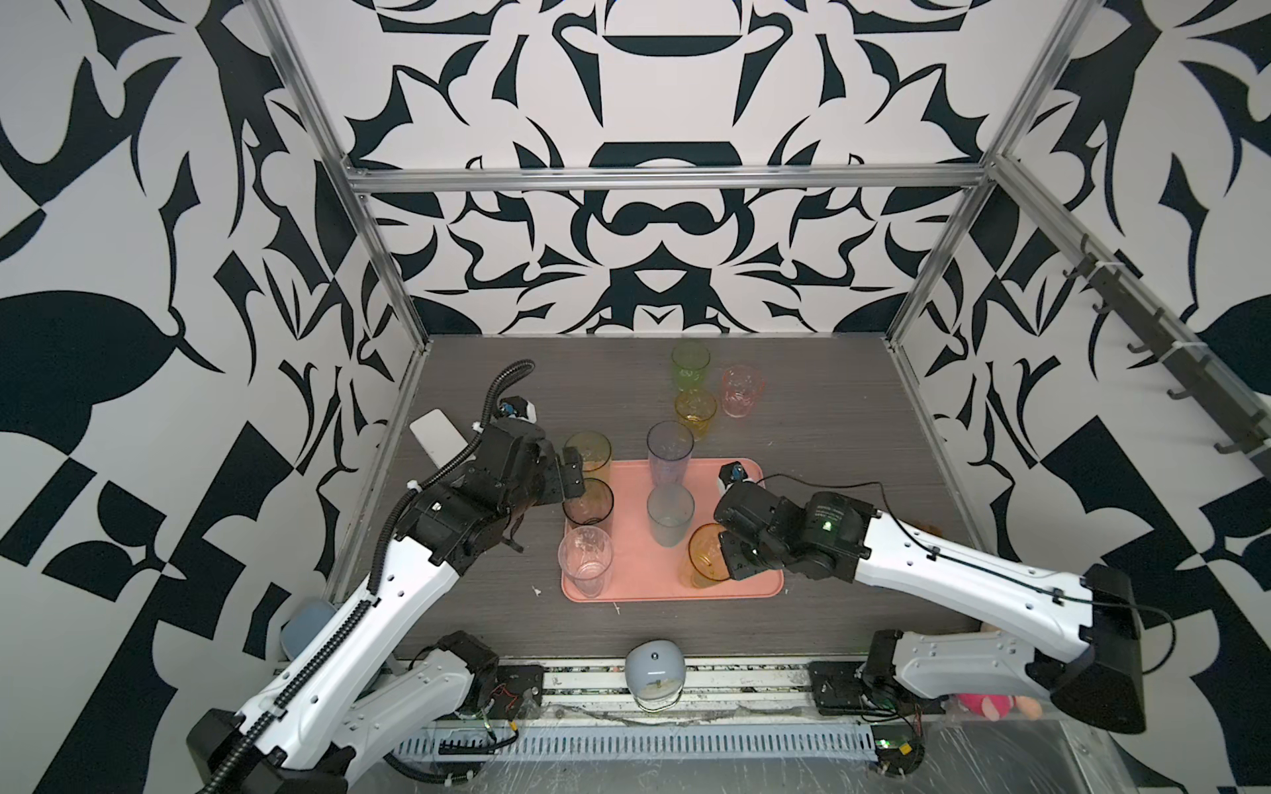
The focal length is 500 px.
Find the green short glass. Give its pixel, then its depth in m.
(691, 358), 1.077 m
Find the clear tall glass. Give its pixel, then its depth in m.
(586, 552), 0.828 m
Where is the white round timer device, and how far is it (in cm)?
(656, 669), 69.8 cm
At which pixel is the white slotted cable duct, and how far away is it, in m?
(696, 740), 0.717 m
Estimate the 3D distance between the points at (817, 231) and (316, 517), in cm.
113.1
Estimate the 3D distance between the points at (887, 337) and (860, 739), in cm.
90.9
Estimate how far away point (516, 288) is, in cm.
115.9
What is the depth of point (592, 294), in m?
1.186
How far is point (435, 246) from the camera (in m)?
1.094
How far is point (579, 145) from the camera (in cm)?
92.7
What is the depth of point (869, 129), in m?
0.905
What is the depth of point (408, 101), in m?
0.866
